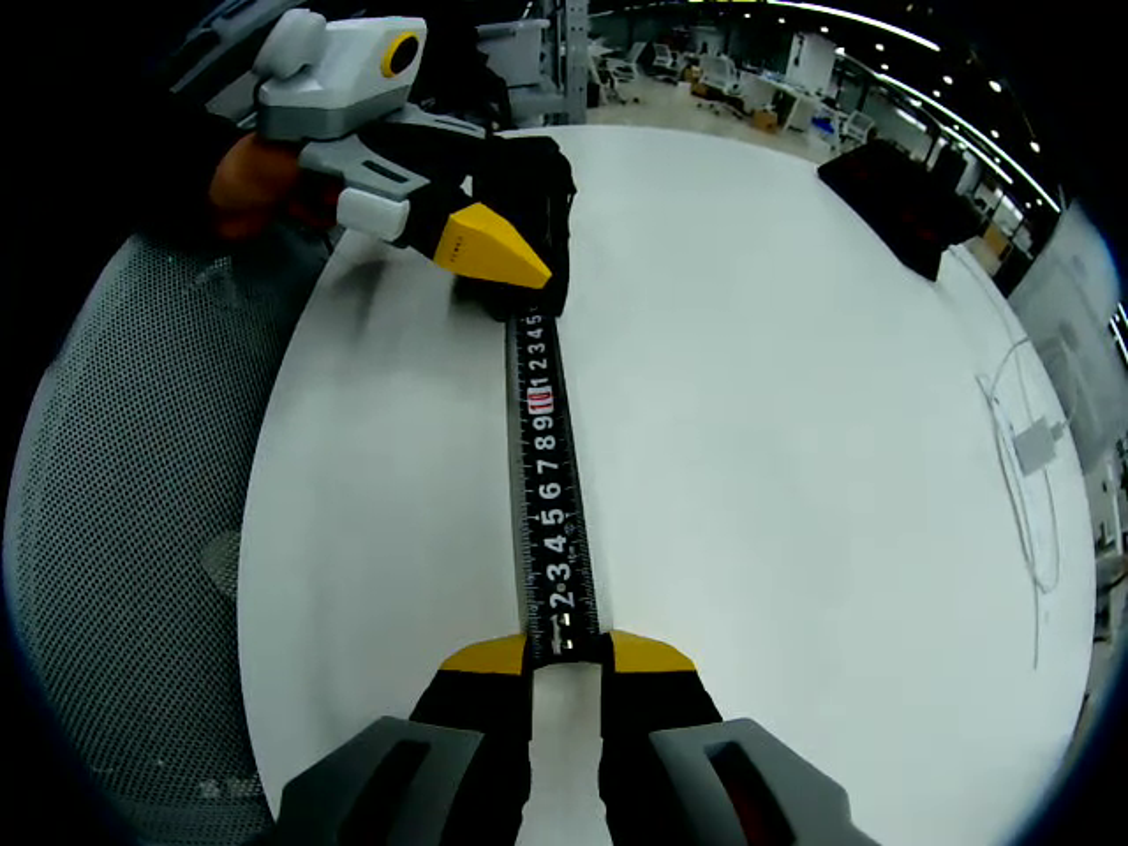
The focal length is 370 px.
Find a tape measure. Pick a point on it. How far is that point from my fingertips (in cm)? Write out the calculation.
Where the fingertips would meet: at (578, 619), depth: about 12.5 cm
Tape measure: at (561, 617), depth: about 10.8 cm
Ahead = object depth - fingertip depth = 10.8 - 12.5 = -1.7 cm
Right of the fingertips: about -0.6 cm
Down from the fingertips: about -0.9 cm
Total distance = sqrt(ahead^2 + right^2 + down^2) = sqrt((-1.7)^2 + (-0.6)^2 + (-0.9)^2) = 2.0 cm
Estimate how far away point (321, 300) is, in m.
0.212
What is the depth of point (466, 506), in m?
0.148
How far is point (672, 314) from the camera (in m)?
0.191
